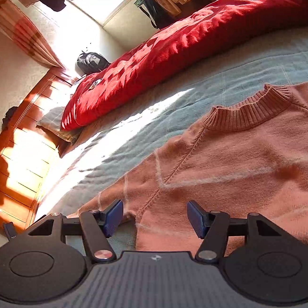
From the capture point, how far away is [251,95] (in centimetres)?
31.0

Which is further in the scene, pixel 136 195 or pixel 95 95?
pixel 95 95

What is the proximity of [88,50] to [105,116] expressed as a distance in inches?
58.24

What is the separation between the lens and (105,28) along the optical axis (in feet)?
6.74

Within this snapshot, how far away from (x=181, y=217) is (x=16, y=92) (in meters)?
1.68

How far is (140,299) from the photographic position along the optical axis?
1.39 inches

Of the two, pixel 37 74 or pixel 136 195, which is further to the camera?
pixel 37 74

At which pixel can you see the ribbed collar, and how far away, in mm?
(249, 113), 269 mm

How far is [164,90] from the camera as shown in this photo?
0.60 metres

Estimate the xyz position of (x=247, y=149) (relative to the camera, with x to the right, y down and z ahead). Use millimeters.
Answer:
(145, -9, 249)

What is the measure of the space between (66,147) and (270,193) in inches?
55.39

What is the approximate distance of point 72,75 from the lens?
151.2 cm

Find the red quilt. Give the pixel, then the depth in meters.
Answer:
[162,59], 0.571 meters

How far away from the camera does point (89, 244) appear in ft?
0.20

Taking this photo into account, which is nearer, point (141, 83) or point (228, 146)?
point (228, 146)

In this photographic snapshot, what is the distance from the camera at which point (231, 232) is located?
0.09 metres

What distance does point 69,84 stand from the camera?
1468mm

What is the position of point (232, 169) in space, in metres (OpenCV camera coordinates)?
(0.119, 0.023, 0.248)

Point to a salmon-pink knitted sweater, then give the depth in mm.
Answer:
[268, 166], 209 mm

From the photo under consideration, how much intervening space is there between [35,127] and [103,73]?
700 millimetres
